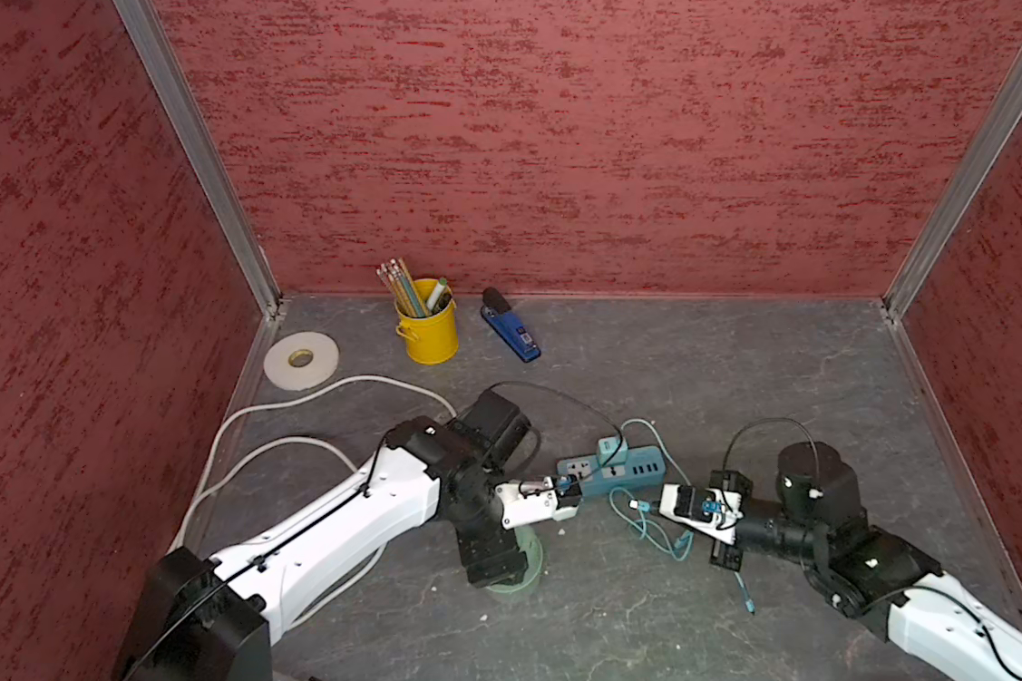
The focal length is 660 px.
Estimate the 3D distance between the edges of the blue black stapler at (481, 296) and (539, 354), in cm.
15.8
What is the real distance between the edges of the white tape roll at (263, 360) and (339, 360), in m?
0.134
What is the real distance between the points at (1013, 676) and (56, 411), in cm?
94.8
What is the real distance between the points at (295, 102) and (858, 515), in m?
0.919
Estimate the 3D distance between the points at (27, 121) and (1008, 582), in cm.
136.6
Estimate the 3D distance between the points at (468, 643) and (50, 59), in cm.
83.5
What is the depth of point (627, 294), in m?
1.258
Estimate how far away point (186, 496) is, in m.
1.005
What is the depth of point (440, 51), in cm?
89.7
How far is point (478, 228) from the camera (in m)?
1.140
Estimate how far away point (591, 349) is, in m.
1.159
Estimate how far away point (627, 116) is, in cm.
97.0
